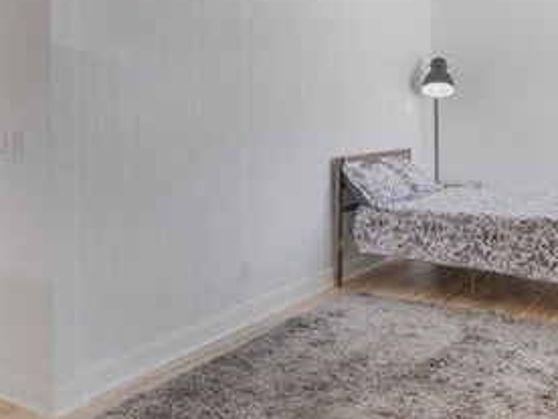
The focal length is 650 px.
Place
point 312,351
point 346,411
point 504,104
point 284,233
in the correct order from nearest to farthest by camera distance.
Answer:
point 346,411
point 312,351
point 284,233
point 504,104

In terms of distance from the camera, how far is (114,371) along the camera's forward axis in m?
3.15

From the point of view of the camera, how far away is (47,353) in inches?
113

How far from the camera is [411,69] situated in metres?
5.84

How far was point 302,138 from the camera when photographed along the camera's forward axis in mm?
4374

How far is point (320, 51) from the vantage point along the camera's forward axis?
4515 mm

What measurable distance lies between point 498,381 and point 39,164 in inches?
90.3

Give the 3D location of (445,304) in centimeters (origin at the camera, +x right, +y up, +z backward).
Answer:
(109, -61, -432)

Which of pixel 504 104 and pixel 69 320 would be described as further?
pixel 504 104

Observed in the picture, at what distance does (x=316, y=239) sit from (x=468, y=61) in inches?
102

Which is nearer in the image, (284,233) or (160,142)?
(160,142)

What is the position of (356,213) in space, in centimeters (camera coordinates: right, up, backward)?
(57, -2, -478)

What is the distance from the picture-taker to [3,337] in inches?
120

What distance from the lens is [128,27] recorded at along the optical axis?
3.06 m

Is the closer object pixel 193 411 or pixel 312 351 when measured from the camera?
pixel 193 411

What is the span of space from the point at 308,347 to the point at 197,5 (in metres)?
1.93

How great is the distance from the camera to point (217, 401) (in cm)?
292

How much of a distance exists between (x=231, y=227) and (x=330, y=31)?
5.66ft

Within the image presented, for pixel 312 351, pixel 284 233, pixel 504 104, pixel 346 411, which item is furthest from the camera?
pixel 504 104

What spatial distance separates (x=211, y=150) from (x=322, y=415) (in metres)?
1.54

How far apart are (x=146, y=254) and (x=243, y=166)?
0.88 m

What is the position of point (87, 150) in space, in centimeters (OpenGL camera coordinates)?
(-86, 27, -292)

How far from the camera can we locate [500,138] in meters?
5.94
